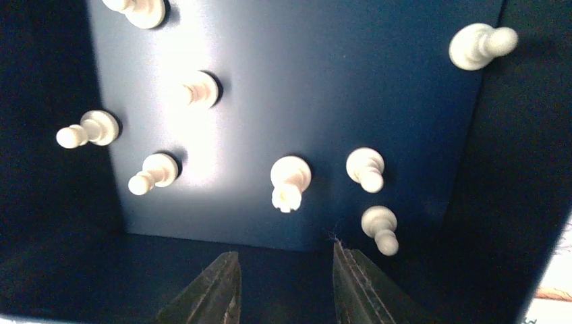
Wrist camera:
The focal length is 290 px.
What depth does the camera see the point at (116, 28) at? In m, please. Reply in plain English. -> The point at (116, 28) sits about 0.119 meters away.
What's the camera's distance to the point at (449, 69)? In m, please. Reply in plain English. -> Its depth is about 0.112 meters.
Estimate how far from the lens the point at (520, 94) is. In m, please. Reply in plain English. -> Approximately 0.091 meters.
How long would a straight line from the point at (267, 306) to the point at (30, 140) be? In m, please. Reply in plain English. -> The distance is about 0.123 meters.
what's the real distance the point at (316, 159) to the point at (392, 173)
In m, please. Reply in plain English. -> It's about 0.035 meters.
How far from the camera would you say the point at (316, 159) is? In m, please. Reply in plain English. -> 0.130 meters.
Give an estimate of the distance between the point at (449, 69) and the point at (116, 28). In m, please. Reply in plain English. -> Estimated: 0.136 meters.
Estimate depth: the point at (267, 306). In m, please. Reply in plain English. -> It's 0.115 meters away.
